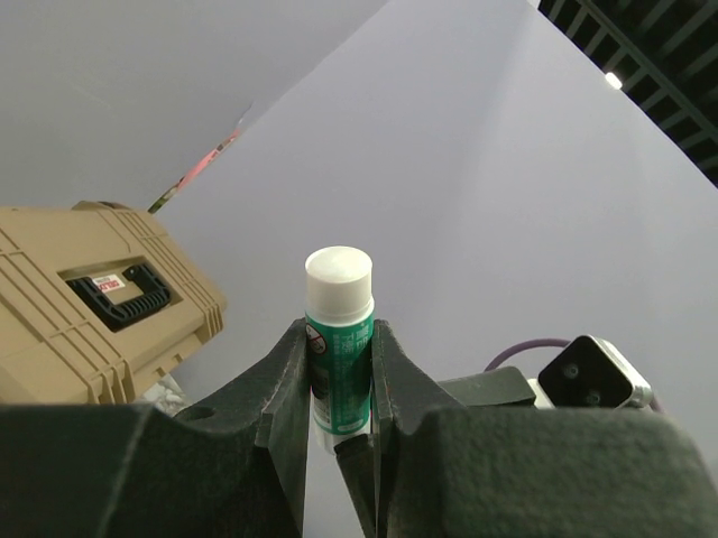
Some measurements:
**Which is closer to the camera if you compare the spot at pixel 580,398 and the spot at pixel 362,87?**
The spot at pixel 580,398, by the look of it.

**From the camera's viewpoint, is the spot at pixel 460,293 closer in than the spot at pixel 405,455?**
No.

**Guess how far the spot at pixel 187,370 is from the lens. Round it.**
87 cm or so.

**What's the distance from my viewpoint to the spot at pixel 283,262? Round it.**
84 cm.

**The spot at pixel 579,241 — depth? Round it.**
The spot at pixel 579,241 sits about 74 cm away.

**Say how far the spot at pixel 580,398 is from the spot at pixel 362,87. Round it.**
roughly 72 cm

